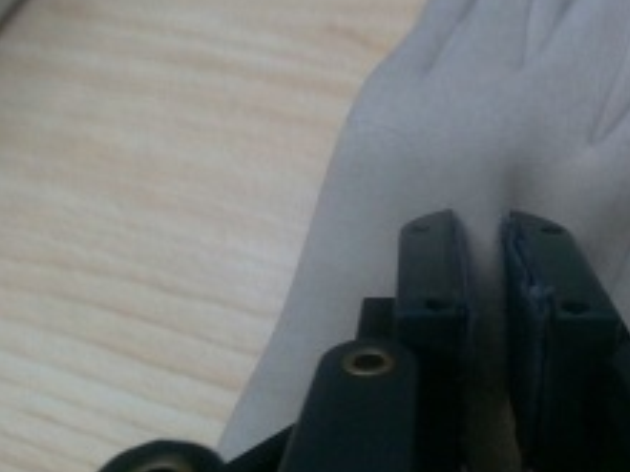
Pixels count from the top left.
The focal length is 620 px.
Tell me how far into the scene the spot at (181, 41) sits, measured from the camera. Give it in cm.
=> ~22.1cm
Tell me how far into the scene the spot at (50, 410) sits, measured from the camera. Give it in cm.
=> ~16.1cm
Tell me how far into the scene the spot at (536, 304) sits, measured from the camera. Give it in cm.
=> ~7.5cm
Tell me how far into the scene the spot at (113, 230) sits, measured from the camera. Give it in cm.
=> ~18.5cm
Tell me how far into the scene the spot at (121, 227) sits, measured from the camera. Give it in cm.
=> ~18.5cm
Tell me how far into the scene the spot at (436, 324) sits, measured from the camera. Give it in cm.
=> ~7.3cm
